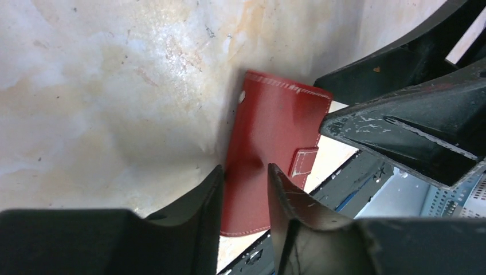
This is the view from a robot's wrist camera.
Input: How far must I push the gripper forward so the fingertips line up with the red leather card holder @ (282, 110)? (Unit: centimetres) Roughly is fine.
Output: 3cm.
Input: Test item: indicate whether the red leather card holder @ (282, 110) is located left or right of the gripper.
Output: Right.
